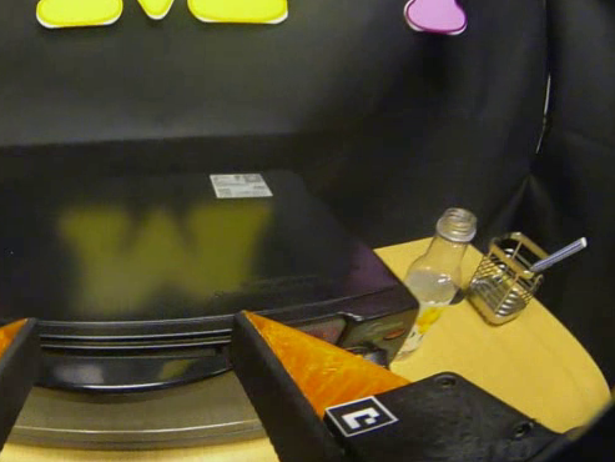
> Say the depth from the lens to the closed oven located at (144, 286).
Roughly 0.193 metres.
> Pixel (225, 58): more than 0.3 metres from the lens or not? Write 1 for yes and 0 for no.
1
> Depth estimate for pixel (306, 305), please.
Roughly 0.205 metres.
